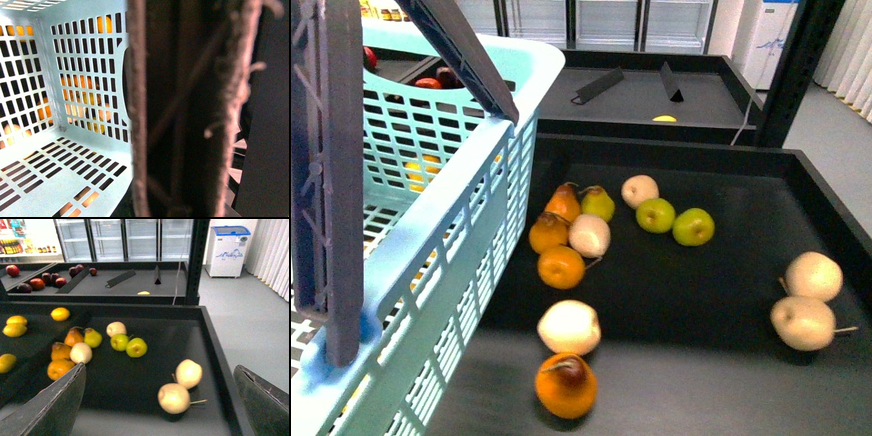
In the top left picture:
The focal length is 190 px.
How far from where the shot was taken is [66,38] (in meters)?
0.272

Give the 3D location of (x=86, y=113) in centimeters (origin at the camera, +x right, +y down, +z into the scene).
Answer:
(-9.7, 0.8, 31.0)

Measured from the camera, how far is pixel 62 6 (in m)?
0.251

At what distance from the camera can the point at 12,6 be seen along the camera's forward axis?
0.237 metres

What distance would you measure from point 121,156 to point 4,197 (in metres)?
0.154

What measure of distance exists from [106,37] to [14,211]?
23.7cm

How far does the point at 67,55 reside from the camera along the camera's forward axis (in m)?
0.280

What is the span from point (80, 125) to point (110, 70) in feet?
0.397

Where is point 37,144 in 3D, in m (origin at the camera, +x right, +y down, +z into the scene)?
(-0.175, 0.058, 0.300)

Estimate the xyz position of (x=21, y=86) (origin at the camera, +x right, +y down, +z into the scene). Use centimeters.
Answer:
(-19.5, -3.4, 29.1)

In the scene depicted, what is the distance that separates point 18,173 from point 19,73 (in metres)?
0.151

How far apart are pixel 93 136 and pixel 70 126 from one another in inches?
2.39

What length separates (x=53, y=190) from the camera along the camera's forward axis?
23.4 cm

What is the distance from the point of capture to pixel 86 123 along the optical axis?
0.318 meters

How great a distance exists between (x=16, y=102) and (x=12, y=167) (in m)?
0.098

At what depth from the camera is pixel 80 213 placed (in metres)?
0.209

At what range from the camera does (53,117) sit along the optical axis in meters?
0.327

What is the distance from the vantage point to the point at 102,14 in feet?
0.845
